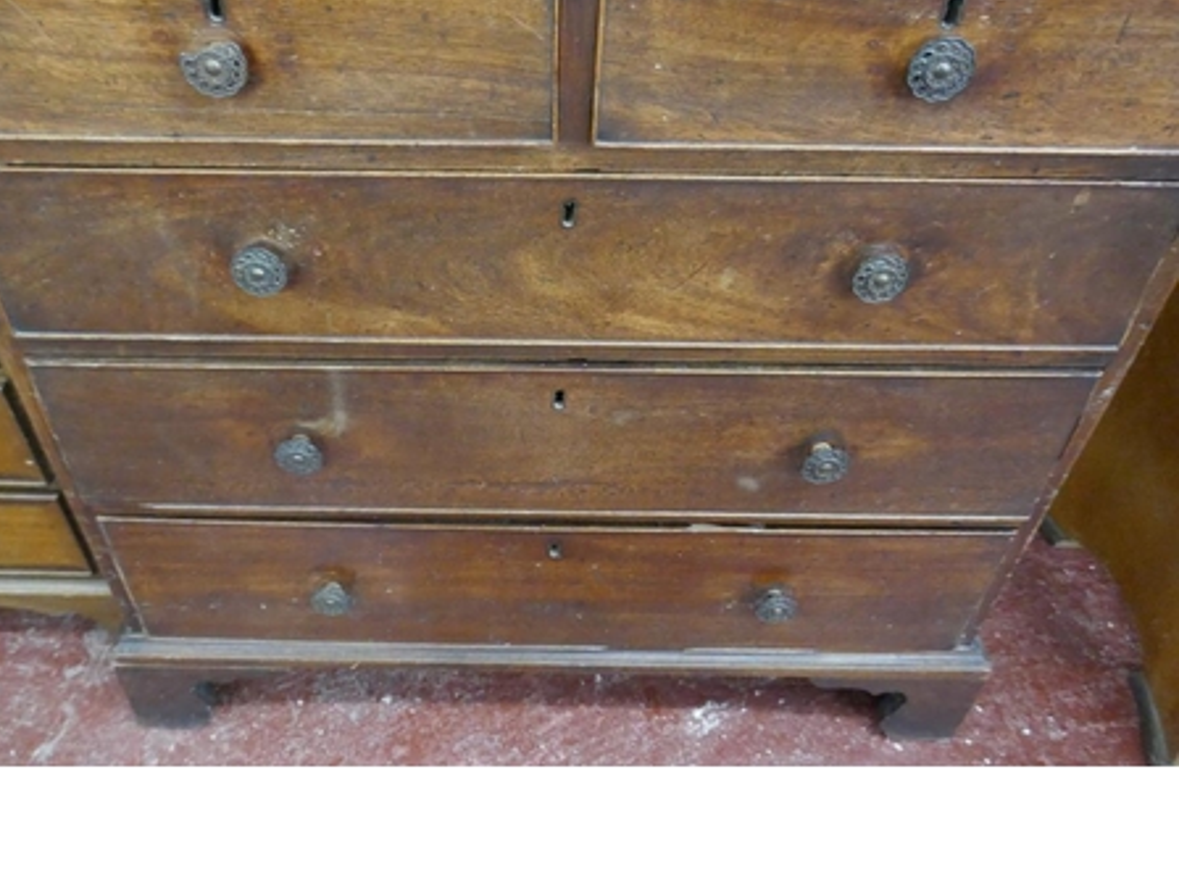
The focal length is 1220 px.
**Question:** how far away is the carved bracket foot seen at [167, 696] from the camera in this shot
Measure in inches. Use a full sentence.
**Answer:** The carved bracket foot seen at [167, 696] lies at roughly 53.6 inches from the camera.

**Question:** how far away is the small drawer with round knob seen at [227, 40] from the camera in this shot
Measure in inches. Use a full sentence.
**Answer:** The small drawer with round knob seen at [227, 40] lies at roughly 36.4 inches from the camera.

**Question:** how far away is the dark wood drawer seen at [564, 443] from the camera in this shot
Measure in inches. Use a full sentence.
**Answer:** The dark wood drawer seen at [564, 443] lies at roughly 44.8 inches from the camera.

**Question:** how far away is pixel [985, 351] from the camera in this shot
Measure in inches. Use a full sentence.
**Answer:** Pixel [985, 351] lies at roughly 41.6 inches from the camera.

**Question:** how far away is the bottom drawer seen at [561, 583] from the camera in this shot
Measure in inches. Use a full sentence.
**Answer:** The bottom drawer seen at [561, 583] lies at roughly 49.2 inches from the camera.

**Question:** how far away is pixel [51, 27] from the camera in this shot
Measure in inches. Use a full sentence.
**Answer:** Pixel [51, 27] lies at roughly 36.6 inches from the camera.

